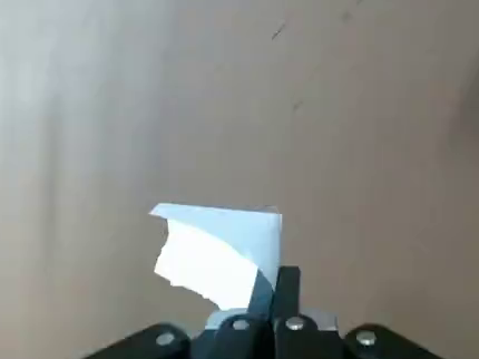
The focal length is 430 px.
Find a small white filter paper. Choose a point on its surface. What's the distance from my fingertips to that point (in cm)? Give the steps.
Where the fingertips would meet: at (280, 286), depth: about 15.6 cm
Small white filter paper: at (217, 248), depth: about 15.9 cm
Forward = object depth - fingertip depth = 15.9 - 15.6 = 0.3 cm
Right of the fingertips: about -2.3 cm
Down from the fingertips: about -1.3 cm
Distance = sqrt(forward^2 + right^2 + down^2) = sqrt(0.3^2 + (-2.3)^2 + (-1.3)^2) = 2.7 cm
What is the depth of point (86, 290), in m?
0.417
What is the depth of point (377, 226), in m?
0.359
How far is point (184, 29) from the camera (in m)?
0.317
